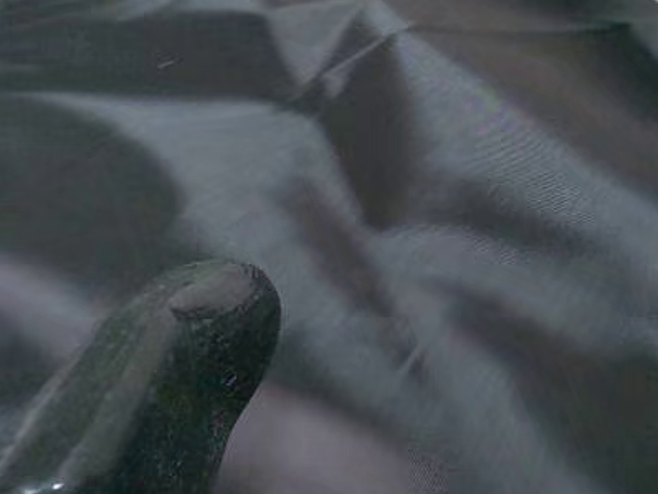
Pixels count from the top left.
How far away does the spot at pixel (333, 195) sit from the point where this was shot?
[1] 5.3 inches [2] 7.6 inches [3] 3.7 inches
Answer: 2
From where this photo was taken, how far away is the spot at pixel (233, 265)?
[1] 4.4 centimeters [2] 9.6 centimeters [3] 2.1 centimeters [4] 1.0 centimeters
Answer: 2
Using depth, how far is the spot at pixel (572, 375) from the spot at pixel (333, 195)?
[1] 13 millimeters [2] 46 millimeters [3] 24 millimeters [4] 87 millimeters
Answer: 4
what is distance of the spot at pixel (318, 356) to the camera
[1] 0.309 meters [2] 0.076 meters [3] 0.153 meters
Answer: 3
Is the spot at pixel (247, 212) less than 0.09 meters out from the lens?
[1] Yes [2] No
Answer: 2
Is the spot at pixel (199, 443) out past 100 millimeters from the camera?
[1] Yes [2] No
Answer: 2
